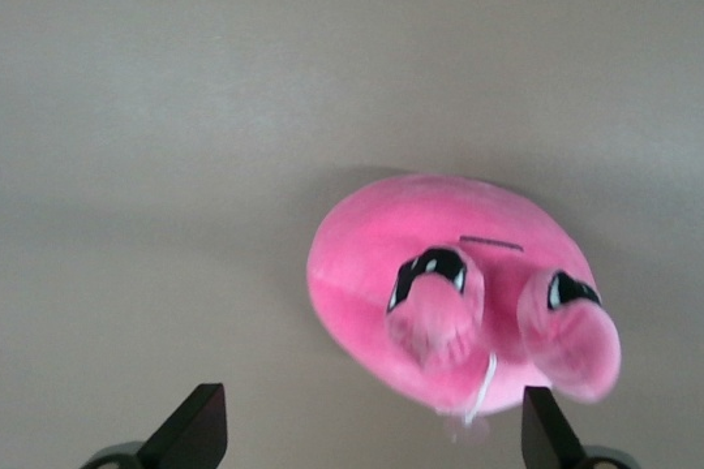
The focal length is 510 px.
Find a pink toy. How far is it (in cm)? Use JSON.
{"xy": [449, 284], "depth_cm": 21.8}
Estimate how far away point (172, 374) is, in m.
0.415
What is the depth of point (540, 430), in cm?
12.6
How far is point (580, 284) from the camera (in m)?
0.237
